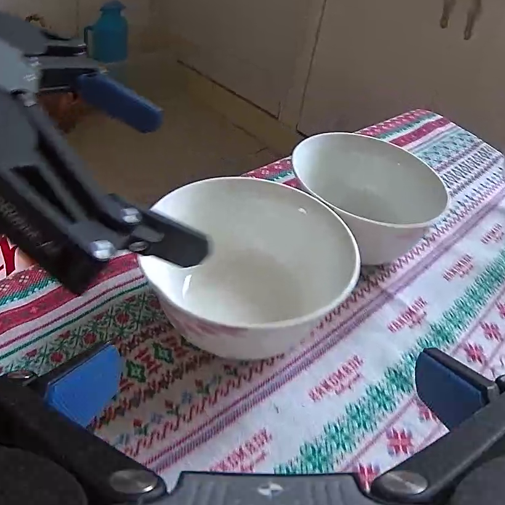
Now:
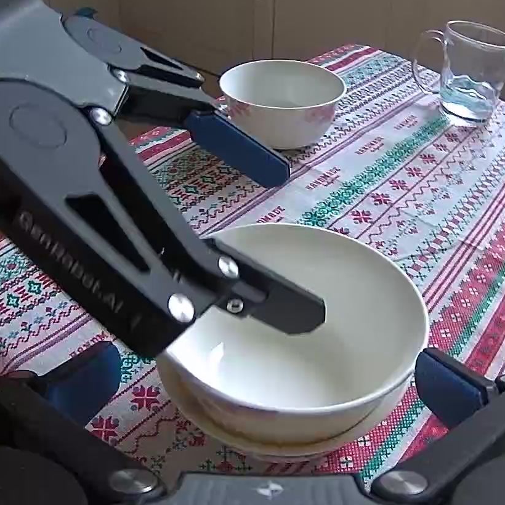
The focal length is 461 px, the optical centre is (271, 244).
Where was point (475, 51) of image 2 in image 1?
out of view
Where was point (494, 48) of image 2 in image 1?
out of view
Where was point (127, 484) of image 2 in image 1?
on the gripper
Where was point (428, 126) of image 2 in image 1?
out of view
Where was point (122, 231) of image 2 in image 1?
on the gripper
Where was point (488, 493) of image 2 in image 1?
on the gripper
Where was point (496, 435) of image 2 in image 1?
on the gripper
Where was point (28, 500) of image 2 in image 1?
on the gripper
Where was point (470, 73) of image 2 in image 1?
out of view
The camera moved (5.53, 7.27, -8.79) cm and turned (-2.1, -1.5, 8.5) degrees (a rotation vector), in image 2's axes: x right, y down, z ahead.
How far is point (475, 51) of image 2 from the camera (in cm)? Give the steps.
Same point in image 1: out of view, so can't triangulate
Estimated depth ≈ 38.1 cm
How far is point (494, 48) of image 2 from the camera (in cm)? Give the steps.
Same point in image 1: out of view, so can't triangulate
Estimated depth ≈ 37.1 cm
